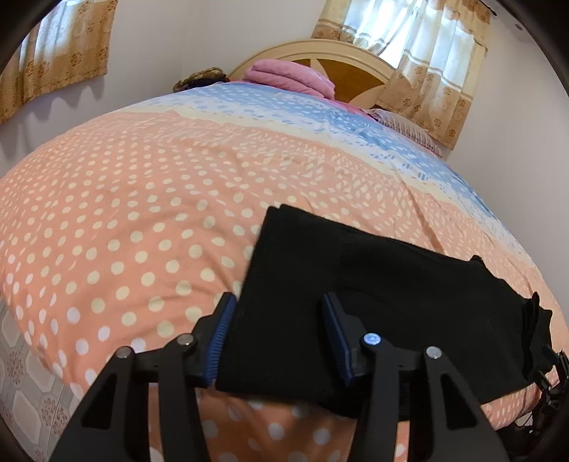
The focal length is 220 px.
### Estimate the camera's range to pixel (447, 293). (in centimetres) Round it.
In this image, the depth of pixel (447, 293) is roughly 14 cm.

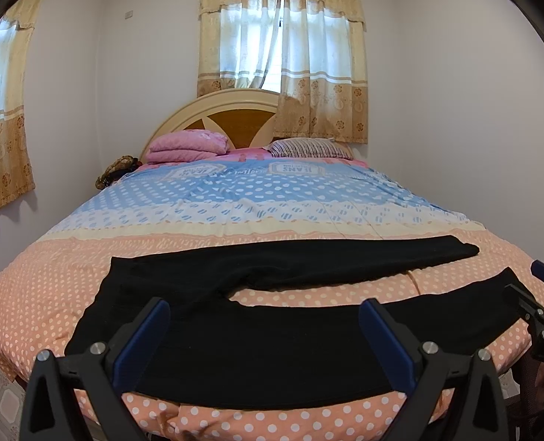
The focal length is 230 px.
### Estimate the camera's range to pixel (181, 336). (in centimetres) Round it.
In this image, the depth of pixel (181, 336) is roughly 25 cm.

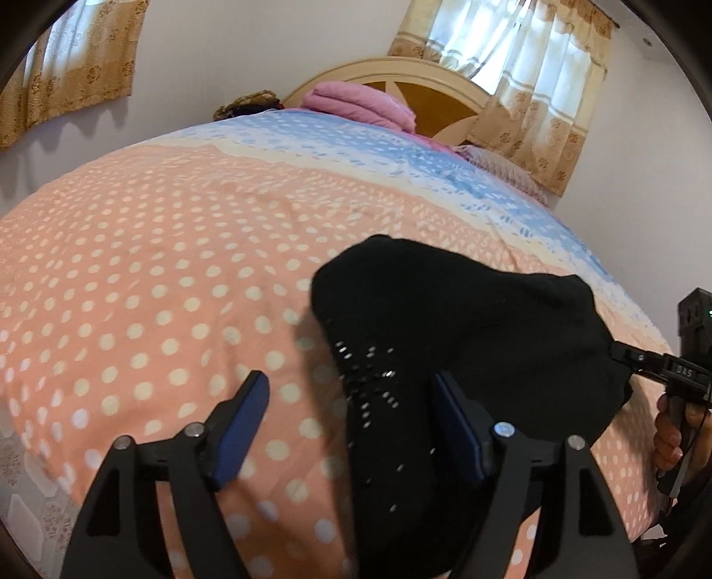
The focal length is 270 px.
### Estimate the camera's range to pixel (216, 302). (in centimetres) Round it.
In this image, the depth of pixel (216, 302) is roughly 14 cm.

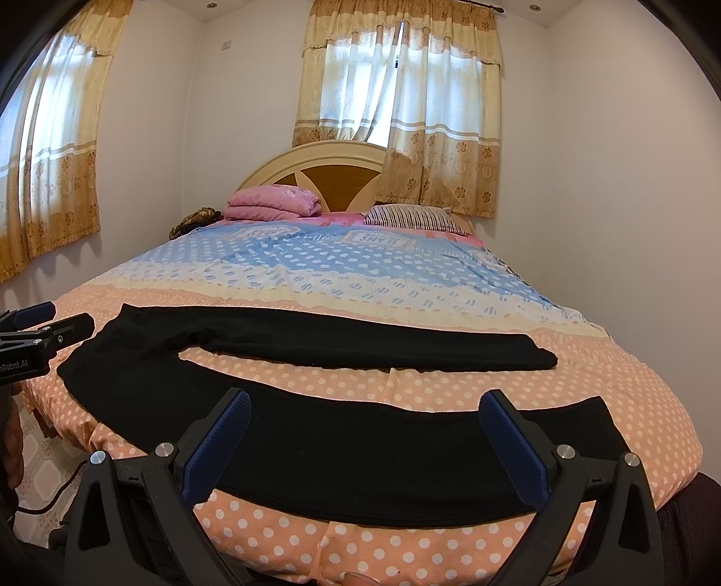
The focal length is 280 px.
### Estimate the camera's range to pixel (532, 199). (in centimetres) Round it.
In this image, the depth of pixel (532, 199) is roughly 165 cm.

